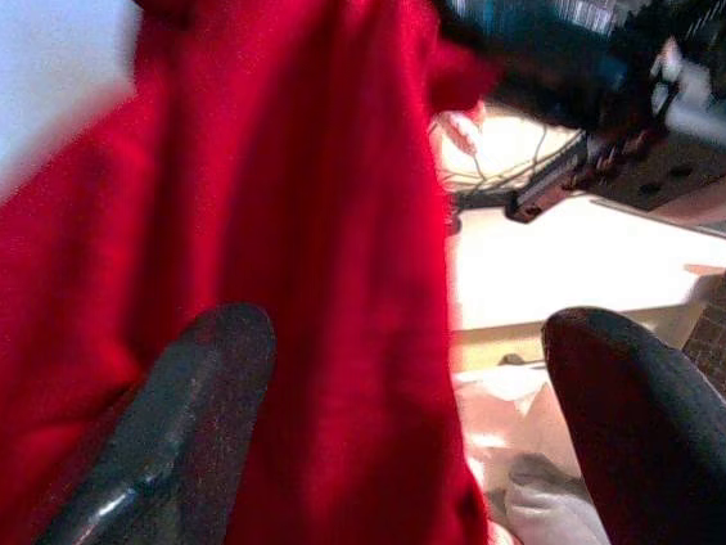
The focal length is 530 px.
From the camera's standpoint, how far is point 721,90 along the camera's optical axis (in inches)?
4.89

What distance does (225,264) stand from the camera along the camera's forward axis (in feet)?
0.37

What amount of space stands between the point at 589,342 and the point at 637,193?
0.248 ft

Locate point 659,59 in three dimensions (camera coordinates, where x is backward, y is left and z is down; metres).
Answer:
(-0.120, -0.069, -0.049)

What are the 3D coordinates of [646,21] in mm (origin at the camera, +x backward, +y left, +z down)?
(-118, -65, -57)

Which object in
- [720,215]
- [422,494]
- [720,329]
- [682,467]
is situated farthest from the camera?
[720,329]

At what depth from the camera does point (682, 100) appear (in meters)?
0.12

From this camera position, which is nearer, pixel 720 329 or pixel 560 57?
pixel 560 57

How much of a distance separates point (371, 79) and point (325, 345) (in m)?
0.05

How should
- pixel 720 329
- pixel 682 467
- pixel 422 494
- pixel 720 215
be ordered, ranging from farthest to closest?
pixel 720 329 → pixel 720 215 → pixel 422 494 → pixel 682 467

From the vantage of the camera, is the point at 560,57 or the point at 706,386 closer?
the point at 706,386

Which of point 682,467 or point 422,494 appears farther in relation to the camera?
point 422,494

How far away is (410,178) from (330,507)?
0.07 m

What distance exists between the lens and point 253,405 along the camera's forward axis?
87mm

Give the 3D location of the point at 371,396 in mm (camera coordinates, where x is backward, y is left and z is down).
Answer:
(-102, -2, 24)

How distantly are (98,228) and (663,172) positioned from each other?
0.435 ft

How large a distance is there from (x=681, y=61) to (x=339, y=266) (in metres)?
0.09

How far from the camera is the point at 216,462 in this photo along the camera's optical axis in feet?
0.23

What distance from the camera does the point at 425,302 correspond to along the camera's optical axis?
10.2cm

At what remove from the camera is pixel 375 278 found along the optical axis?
103 millimetres

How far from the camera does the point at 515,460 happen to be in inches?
22.06

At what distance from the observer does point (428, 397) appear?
0.330 ft
